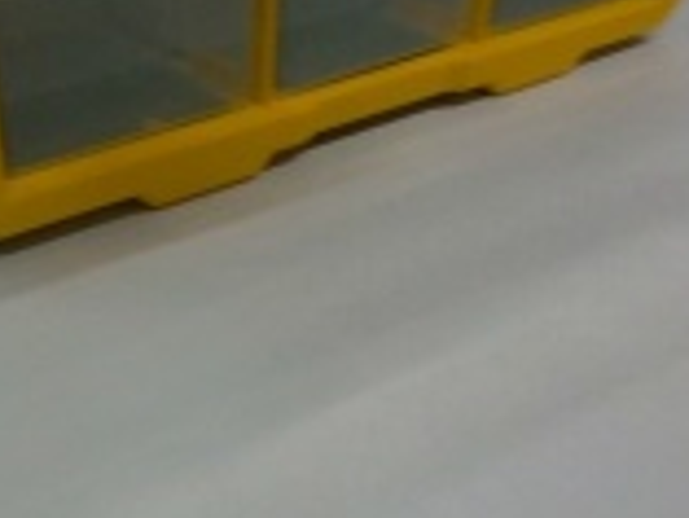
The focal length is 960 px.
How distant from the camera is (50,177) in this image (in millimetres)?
339

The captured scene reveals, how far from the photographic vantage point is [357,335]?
0.321 meters

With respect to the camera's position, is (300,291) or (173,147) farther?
(173,147)

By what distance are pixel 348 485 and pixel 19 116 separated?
0.565 feet

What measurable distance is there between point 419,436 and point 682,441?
0.245ft

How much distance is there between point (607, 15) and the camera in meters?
0.517

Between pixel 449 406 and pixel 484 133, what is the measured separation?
0.617 feet

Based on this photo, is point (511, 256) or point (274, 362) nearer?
point (274, 362)

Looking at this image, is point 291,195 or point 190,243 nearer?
point 190,243

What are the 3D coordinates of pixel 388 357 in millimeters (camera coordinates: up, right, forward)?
(-32, 13, 313)

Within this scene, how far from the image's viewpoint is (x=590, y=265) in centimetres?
36.8

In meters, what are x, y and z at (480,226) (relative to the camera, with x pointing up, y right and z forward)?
(0.012, 0.050, 0.386)

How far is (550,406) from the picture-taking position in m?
0.300

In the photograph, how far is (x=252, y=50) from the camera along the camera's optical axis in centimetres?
38.9

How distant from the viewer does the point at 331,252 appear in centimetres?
36.2

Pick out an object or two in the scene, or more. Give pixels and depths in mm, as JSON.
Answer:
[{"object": "organizer", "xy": [256, 32], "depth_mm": 386}]

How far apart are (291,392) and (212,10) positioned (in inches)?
6.17

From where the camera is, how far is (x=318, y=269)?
1.154ft
